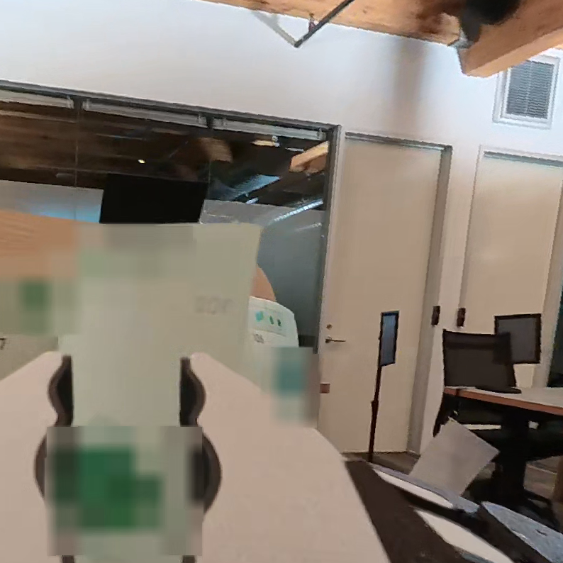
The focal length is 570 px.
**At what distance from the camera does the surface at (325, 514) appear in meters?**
0.08 m

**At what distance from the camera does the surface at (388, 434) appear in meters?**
4.94 m

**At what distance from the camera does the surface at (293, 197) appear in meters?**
4.57 m

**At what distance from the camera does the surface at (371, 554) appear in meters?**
0.08 m

